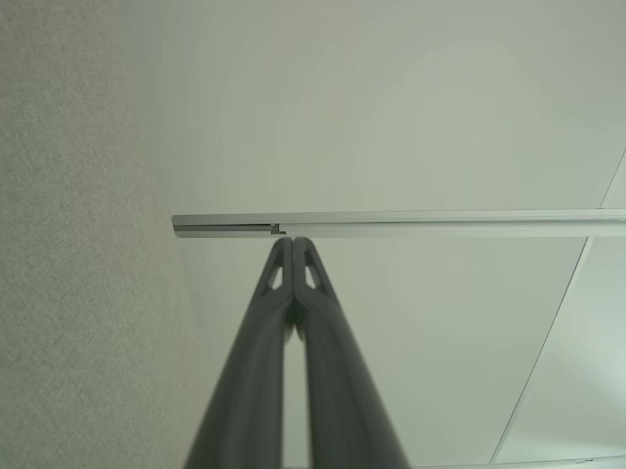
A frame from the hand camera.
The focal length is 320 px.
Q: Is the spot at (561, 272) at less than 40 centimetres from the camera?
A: no
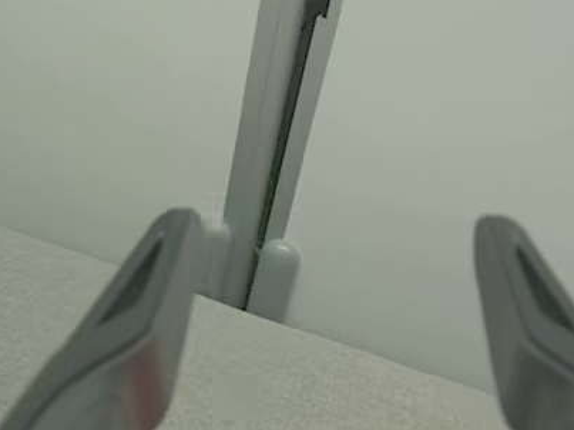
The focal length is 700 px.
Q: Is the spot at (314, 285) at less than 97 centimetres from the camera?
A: yes
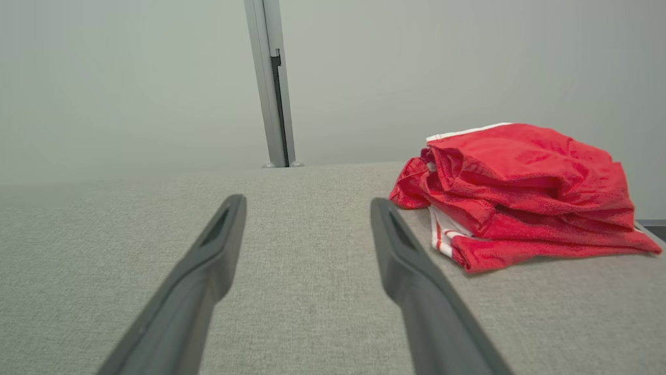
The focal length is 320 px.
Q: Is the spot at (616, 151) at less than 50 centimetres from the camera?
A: no
